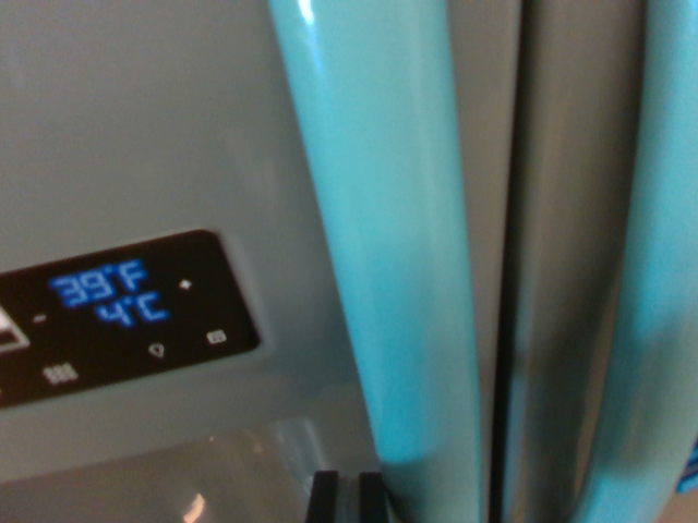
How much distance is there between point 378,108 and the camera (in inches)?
3.76

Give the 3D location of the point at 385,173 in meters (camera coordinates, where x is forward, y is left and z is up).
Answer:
(0.100, -0.005, 0.014)

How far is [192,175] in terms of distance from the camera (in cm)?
12.7

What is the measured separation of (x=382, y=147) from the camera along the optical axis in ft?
0.322

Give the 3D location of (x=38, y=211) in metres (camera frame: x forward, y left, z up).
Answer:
(0.130, 0.061, 0.011)

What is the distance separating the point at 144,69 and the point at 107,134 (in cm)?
1.5

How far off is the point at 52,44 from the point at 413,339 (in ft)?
0.257

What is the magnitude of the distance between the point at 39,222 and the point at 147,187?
0.077 ft

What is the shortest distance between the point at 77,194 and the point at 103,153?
1.1cm

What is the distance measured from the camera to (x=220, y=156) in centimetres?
12.5

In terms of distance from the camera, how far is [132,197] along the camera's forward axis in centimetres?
12.9

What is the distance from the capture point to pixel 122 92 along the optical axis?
0.384 ft

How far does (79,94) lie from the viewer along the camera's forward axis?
117mm

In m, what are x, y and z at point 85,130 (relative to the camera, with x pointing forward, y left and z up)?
(0.121, 0.048, 0.025)

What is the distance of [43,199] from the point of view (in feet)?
0.423

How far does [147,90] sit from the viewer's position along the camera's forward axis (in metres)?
0.117

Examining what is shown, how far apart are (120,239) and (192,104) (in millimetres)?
34
